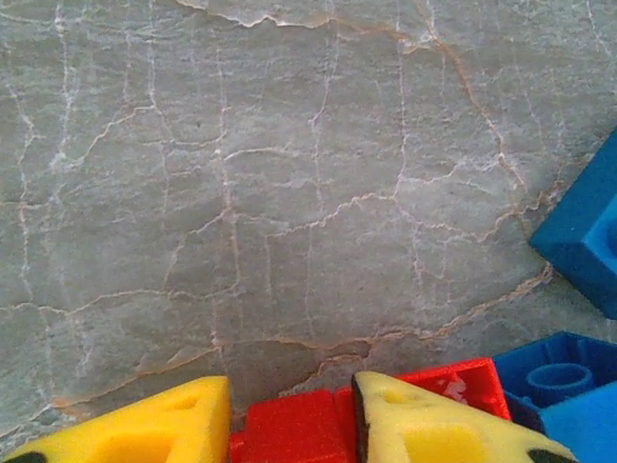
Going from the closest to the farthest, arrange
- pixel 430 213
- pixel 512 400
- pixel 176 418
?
pixel 176 418 < pixel 512 400 < pixel 430 213

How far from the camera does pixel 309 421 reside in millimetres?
93

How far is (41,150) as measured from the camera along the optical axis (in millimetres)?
104

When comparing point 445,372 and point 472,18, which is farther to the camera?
point 472,18

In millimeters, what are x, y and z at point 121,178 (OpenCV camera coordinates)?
(-43, -12, 107)

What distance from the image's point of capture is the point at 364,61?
0.119 metres

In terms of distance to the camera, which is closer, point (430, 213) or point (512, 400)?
point (512, 400)

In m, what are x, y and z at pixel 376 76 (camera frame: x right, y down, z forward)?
(0.017, -0.039, 0.119)

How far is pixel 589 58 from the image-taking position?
5.16 inches

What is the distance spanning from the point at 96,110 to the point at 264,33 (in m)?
0.044

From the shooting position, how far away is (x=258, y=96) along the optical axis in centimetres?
11.4

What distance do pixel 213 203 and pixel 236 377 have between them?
41 mm

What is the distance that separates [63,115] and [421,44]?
8.9 cm

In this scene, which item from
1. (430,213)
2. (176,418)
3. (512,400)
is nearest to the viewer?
(176,418)

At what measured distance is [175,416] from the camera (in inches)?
2.90

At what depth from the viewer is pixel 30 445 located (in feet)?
0.214

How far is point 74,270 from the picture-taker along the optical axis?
0.344 ft

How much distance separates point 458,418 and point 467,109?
8.1 centimetres

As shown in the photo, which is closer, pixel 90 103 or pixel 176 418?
pixel 176 418

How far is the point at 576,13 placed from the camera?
13.1cm

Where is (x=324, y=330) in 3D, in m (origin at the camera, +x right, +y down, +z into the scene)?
(0.004, 0.024, 0.115)

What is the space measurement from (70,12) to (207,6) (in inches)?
1.23

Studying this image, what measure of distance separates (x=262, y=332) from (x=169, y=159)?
0.151 ft
